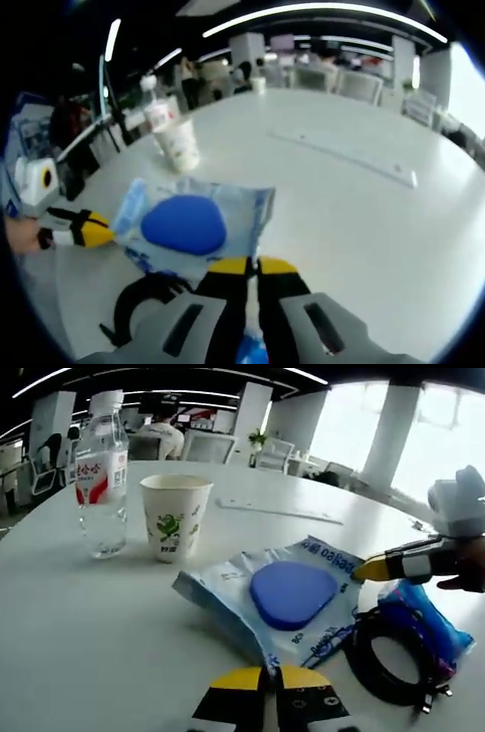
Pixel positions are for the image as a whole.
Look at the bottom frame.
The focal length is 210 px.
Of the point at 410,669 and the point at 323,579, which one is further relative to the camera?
the point at 323,579

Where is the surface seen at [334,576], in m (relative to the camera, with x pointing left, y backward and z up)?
(-0.105, -0.229, -0.028)

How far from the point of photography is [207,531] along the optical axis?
29.7 cm

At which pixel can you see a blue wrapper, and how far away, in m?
(435,620), 0.156 m

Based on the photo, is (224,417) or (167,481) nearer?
(167,481)

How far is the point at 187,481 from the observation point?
9.08 inches

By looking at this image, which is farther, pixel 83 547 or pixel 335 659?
pixel 83 547

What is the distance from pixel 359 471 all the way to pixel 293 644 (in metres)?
3.42

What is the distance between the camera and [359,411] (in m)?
2.67

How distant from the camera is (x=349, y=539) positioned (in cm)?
38.7

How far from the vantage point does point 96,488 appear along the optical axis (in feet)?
0.54

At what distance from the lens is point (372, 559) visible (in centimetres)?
21.2

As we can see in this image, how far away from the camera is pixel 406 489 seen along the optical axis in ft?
6.60

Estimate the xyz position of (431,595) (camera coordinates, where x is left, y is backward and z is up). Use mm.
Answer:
(-336, -263, -70)

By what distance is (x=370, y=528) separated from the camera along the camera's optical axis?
0.51 meters

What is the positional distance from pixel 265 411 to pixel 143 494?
5.74 m

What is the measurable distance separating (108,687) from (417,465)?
3021mm

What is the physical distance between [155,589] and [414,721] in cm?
25.5
